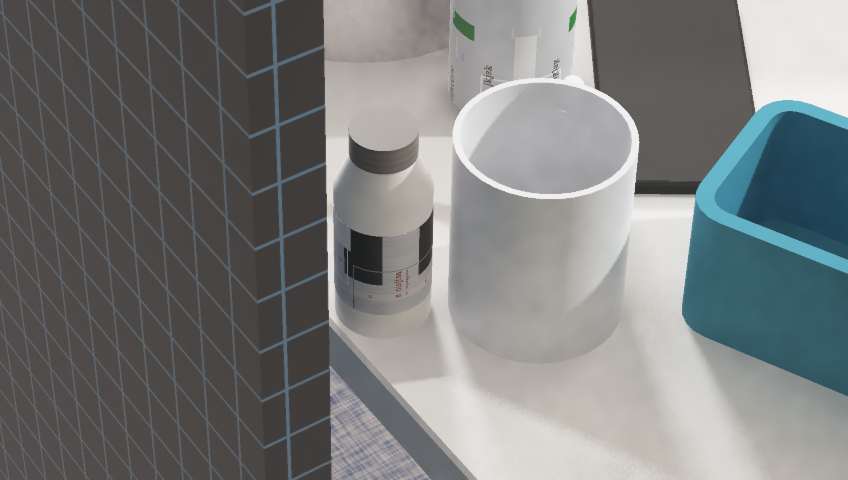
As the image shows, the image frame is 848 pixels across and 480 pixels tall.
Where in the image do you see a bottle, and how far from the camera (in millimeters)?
(383,226), 1008 millimeters

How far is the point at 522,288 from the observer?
101.4 centimetres

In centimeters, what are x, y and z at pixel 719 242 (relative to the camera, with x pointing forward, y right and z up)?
(101.8, 12.7, -0.1)

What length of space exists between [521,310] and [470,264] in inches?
1.17

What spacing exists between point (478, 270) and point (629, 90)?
0.627 feet

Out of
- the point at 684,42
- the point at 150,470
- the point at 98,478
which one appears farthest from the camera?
the point at 684,42

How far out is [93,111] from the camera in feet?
2.008

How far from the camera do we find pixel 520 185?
1.074 metres

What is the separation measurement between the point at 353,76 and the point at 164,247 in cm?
59.1

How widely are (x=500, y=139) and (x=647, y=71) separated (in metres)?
0.159

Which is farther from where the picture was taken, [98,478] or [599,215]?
[599,215]

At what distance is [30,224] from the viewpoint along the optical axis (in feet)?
2.291

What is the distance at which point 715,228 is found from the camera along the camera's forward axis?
1015 mm

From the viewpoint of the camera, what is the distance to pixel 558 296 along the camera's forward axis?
3.336ft

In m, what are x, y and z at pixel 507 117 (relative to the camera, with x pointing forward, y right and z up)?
(1.043, 0.037, 0.054)

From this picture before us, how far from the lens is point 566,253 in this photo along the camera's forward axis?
1000mm

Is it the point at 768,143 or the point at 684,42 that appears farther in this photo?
the point at 684,42

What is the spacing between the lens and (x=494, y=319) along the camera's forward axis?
1.033 meters
